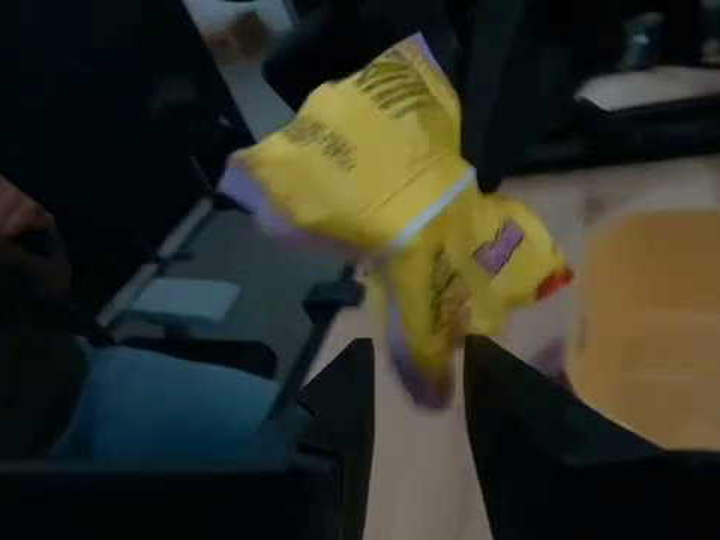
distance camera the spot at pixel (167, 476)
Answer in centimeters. Approximately 3.6cm.
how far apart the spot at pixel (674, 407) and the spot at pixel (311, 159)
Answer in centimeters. I get 27.4cm.
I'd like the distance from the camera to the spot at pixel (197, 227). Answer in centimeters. Around 258.8cm.
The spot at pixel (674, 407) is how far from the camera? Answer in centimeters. 27.0cm from the camera.
